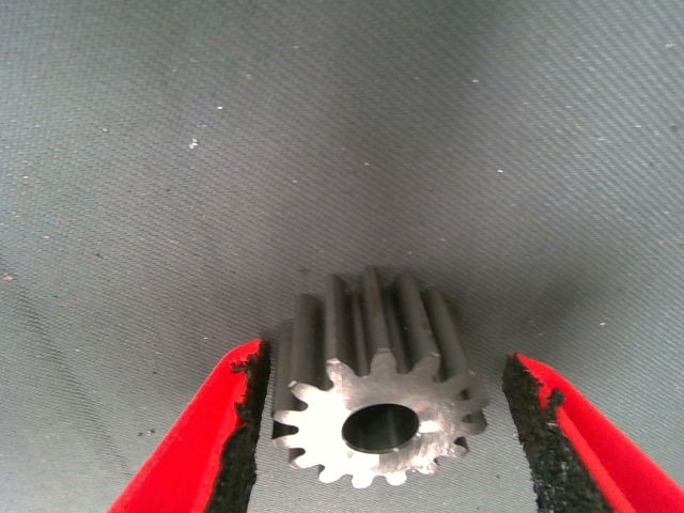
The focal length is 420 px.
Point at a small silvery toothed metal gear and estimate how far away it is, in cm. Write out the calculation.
Pixel: (378, 395)
Opposite edges: (275, 373), (479, 382)
Span in pixels = sqrt((479 - 275)**2 + (382 - 373)**2) = 204 px
Real span ~ 3.9 cm
Depth = focal length * real span / span in pixels = 420 * 3.9 / 204 = 8.0 cm
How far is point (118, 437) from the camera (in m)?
0.11
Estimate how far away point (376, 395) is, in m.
0.07
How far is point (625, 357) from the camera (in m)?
0.11
